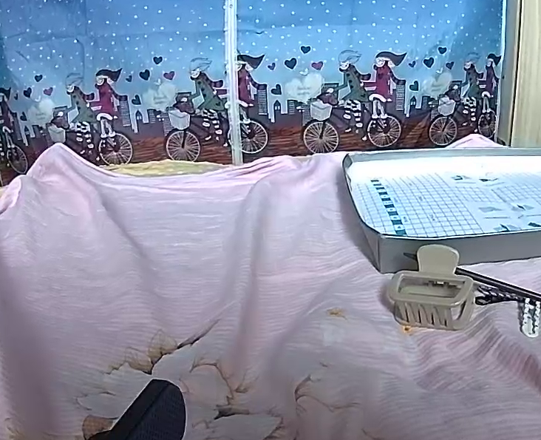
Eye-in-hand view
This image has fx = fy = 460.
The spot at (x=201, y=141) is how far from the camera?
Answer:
roughly 118.9 centimetres
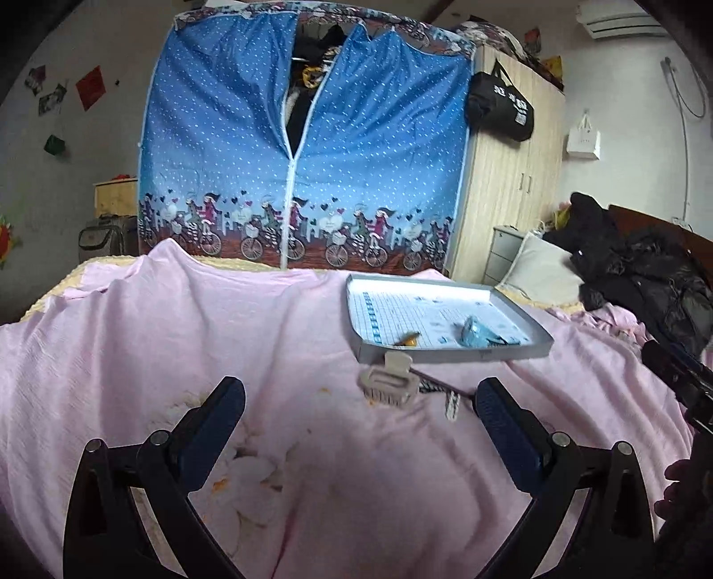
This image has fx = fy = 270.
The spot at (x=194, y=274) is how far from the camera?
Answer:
roughly 45.8 centimetres
